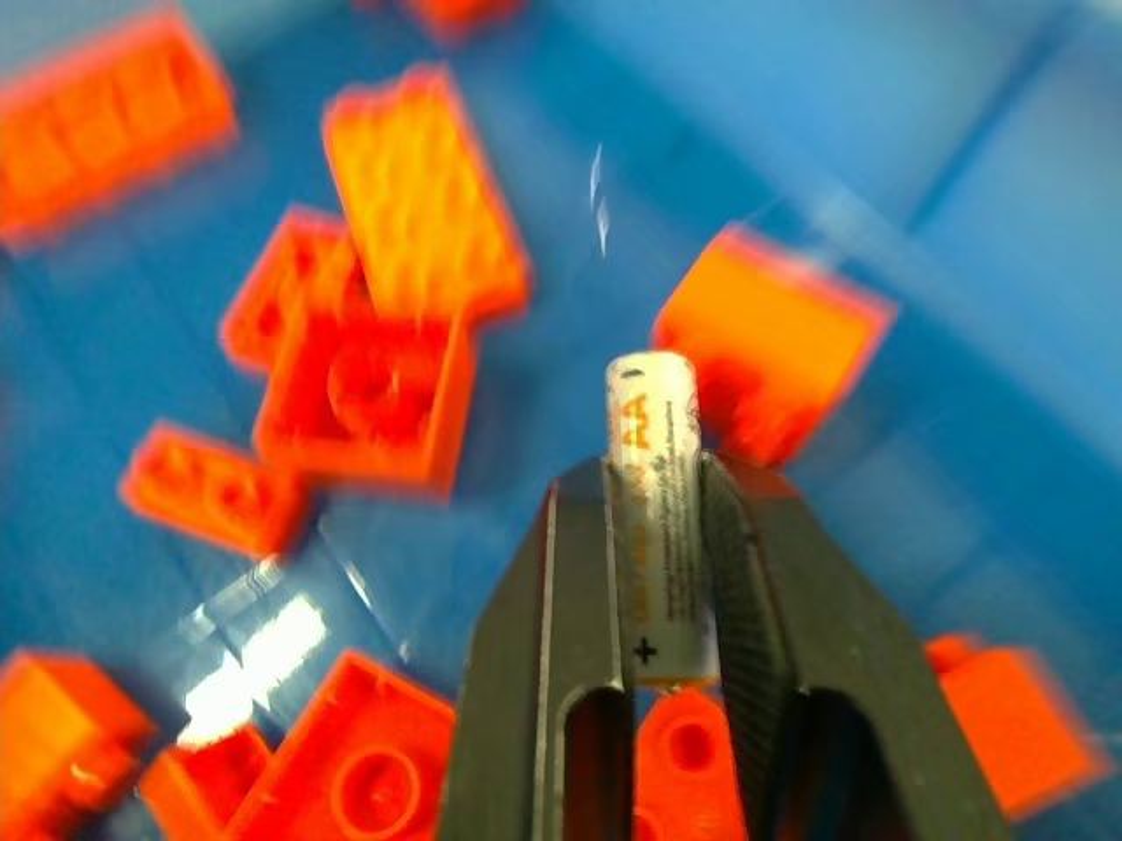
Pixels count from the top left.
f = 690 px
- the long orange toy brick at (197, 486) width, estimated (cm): 1.8
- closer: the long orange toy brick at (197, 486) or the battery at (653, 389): battery
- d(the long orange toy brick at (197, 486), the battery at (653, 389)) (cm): 9.4
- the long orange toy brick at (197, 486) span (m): 0.037
